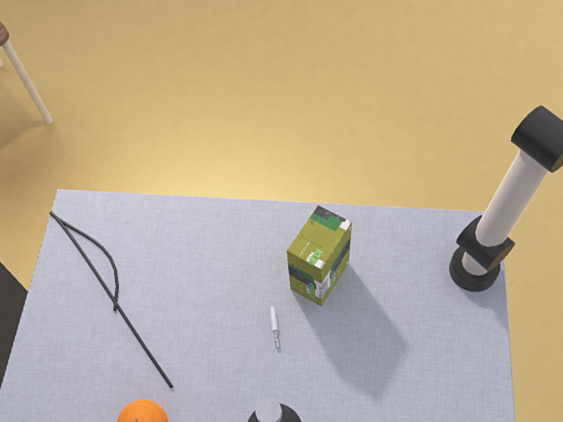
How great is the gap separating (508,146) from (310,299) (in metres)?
1.497

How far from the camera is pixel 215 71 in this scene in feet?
8.798

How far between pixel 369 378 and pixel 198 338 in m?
0.289

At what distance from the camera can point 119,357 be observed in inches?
46.00

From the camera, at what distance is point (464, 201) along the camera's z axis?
2.351 meters

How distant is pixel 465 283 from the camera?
3.854 ft

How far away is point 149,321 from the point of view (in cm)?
119.8

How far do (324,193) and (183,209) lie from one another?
1.140 metres

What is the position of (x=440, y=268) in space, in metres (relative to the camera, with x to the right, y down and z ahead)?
(0.272, 0.099, 1.219)

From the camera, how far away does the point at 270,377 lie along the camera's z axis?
1.140 m

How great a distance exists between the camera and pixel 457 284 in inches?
47.14

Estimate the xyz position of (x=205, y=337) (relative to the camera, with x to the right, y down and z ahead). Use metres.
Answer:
(-0.127, 0.213, 1.178)

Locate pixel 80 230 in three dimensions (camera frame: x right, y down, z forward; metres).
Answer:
(-0.371, 0.036, 1.286)

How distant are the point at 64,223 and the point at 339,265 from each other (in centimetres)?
51.7

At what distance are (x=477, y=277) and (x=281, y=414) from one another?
1.626 ft

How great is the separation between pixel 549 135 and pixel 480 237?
9.28 inches

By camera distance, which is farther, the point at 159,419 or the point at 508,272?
the point at 508,272

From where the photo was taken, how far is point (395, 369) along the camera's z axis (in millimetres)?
1137

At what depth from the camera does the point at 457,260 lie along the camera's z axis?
1.187 m
